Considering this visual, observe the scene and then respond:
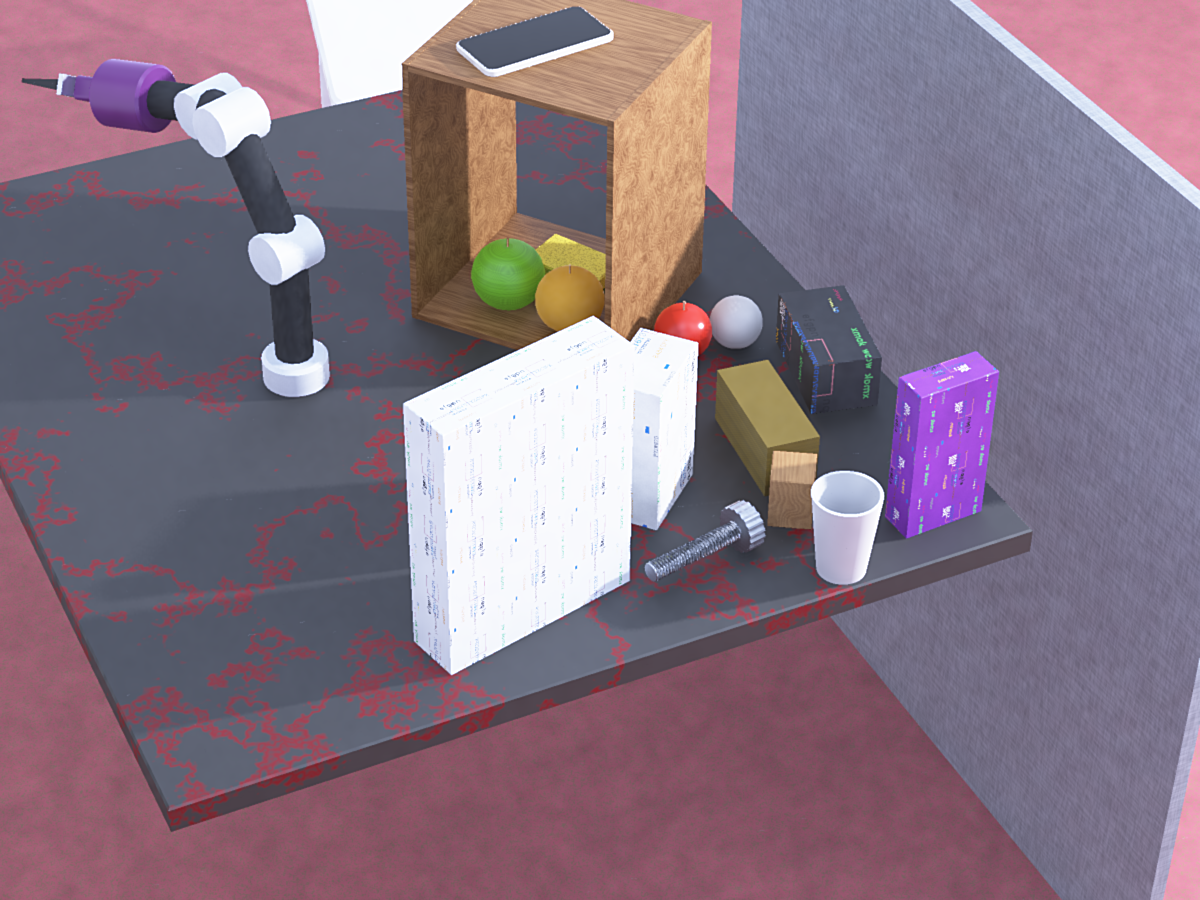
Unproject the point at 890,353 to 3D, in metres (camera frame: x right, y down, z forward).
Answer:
(0.363, -0.121, 3.300)

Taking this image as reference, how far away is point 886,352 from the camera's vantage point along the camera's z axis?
3309mm

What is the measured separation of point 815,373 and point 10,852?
1278 mm

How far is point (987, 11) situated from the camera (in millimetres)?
5033

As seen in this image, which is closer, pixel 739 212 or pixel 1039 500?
pixel 1039 500

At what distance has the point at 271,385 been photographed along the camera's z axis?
9.020 feet

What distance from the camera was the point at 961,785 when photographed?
11.231 ft

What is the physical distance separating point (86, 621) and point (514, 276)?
62.3cm

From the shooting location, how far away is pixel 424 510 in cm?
233.5

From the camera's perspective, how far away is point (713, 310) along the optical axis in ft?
9.217

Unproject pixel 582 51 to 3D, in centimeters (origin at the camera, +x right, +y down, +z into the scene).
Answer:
(-1.8, -40.7, 269.4)

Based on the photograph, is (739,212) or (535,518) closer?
(535,518)

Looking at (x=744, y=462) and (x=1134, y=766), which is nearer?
(x=744, y=462)

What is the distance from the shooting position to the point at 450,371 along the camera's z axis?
2791 mm

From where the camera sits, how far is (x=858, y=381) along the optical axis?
8.941ft

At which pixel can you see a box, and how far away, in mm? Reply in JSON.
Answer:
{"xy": [519, 492], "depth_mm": 2355}

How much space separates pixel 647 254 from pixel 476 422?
0.557 meters

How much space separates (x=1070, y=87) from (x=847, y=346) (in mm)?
374
